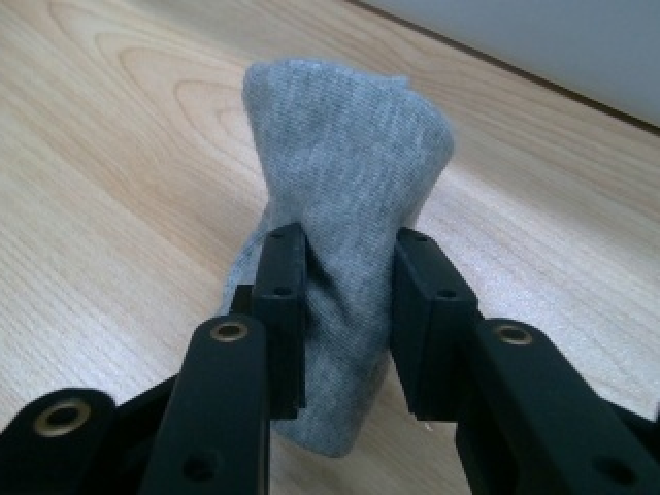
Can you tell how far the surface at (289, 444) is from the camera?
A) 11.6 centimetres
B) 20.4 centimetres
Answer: A)
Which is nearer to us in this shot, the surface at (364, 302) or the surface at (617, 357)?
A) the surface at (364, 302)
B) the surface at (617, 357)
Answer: A)
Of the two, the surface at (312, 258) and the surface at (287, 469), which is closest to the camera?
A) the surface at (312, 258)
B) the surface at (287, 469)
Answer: A)
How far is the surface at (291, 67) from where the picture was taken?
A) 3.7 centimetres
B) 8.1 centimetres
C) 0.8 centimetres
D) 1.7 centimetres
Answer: B)
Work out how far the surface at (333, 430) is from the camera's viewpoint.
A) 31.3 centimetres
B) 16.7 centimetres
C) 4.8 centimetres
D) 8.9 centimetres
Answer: D)
